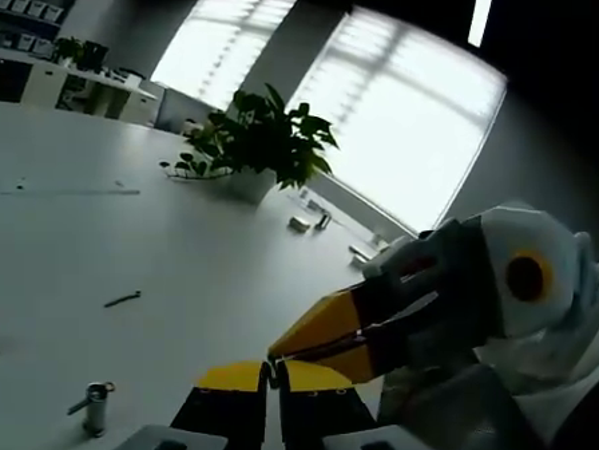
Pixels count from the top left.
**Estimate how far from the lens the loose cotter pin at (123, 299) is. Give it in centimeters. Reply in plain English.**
It's about 25.8 centimeters away.

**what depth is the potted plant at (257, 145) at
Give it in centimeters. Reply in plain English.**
79.6 centimeters, roughly.

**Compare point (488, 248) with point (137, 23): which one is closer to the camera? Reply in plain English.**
It looks like point (488, 248) is nearer.

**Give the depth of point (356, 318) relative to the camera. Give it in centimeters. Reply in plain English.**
Maybe 13.2 centimeters.

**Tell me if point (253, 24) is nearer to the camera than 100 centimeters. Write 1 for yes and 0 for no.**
0

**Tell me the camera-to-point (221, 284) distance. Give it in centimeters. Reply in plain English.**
Depth: 40.1 centimeters.

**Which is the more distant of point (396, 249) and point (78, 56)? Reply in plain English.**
That would be point (78, 56).

